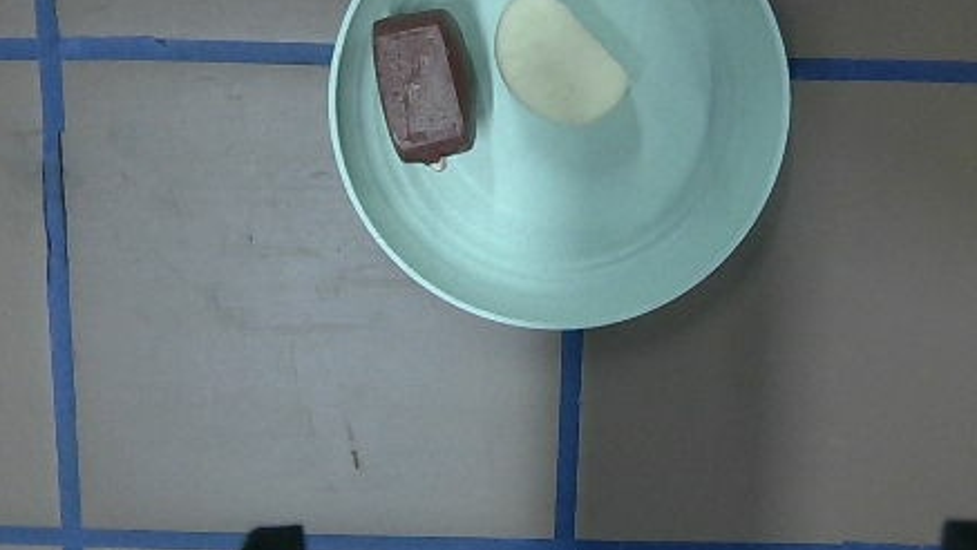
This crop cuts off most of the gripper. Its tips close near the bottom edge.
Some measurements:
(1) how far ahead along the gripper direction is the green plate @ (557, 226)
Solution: About 0.320 m.
